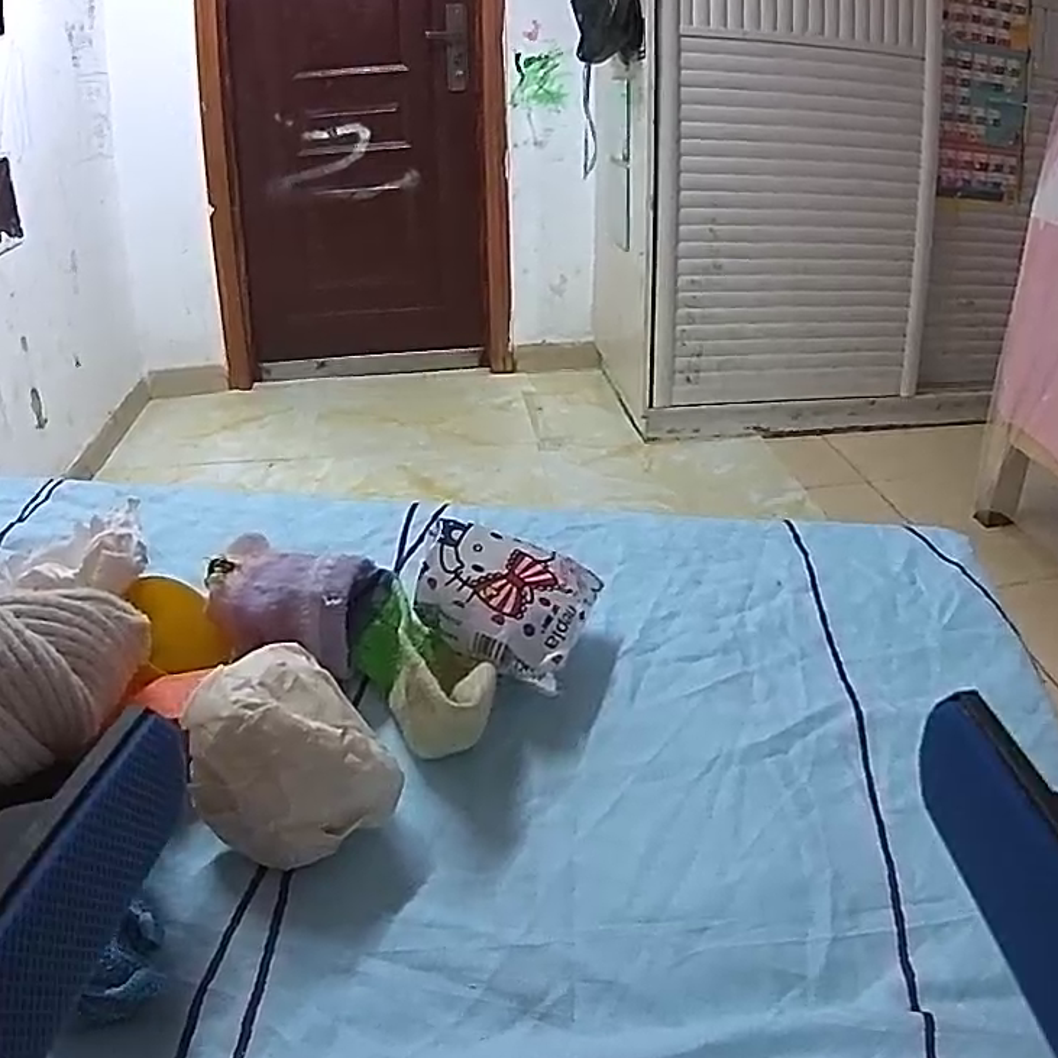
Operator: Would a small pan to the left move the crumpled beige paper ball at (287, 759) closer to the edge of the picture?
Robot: no
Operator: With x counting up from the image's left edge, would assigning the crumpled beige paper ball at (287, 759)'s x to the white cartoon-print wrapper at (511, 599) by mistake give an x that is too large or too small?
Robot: too small
